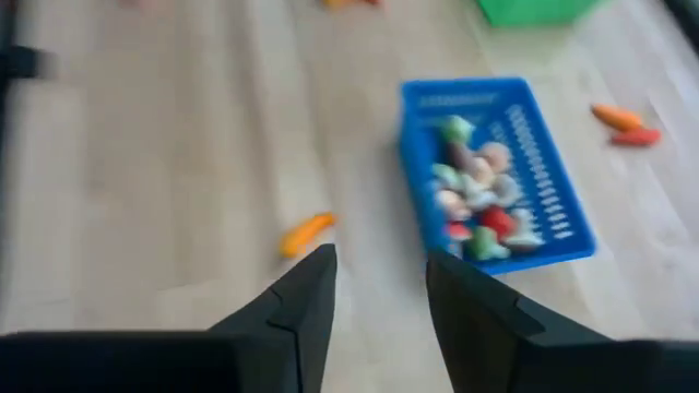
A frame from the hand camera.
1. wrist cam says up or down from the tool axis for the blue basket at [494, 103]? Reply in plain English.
Looks like up.
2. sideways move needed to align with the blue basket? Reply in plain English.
4.5 inches to the right, more or less.
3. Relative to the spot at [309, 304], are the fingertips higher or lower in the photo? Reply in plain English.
The fingertips are higher in the photo.
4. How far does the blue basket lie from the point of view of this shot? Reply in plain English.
About 12.2 inches from the camera.
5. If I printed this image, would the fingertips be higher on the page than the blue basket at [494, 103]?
No.
